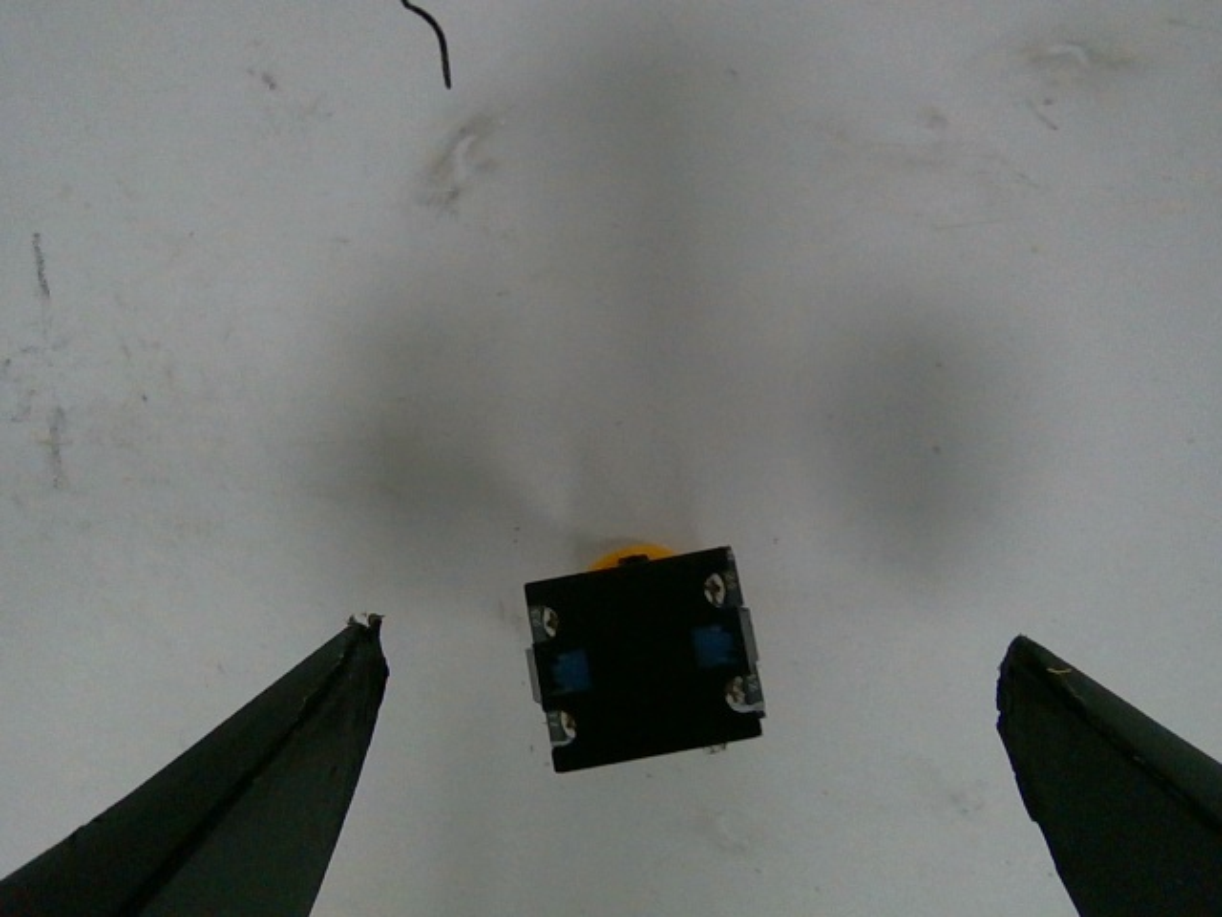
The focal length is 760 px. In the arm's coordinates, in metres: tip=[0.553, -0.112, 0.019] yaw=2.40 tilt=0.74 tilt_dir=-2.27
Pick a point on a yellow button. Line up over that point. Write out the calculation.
Yellow button: at (644, 656)
Going straight down, the gripper lands at: (671, 630)
Offset right in the image ≈ -0.004 m
Offset up in the image ≈ -0.004 m
Image right, in the arm's axes = (cos(yaw), sin(yaw)) = (cos(2.40), sin(2.40)) = (-0.737, 0.675)
Image up, in the arm's axes = (-sin(yaw), cos(yaw)) = (-0.675, -0.737)
Move = offset right · image right + offset up · image up = -0.004 · (-0.737, 0.675) + (-0.004) · (-0.675, -0.737) = (0.006, 0.000) m
New position = tip + move = (0.553, -0.112) + (0.006, 0.000) = (0.559, -0.112) m
Distance to move = √(0.006² + 0.000²) = 0.006 m
Lined up already (within 0.02 m)? 0.006 < 0.02, so yes
